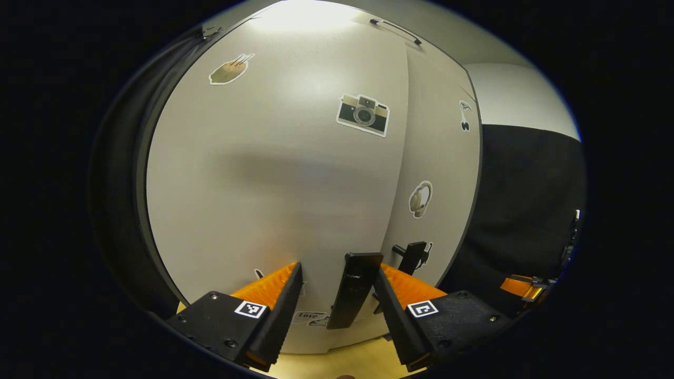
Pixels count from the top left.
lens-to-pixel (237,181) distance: 4 in
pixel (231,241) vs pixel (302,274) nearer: pixel (231,241)
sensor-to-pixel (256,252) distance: 5 in
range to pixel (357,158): 5 in
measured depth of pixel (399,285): 4 in
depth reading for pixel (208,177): 4 in
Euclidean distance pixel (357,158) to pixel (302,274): 5 in
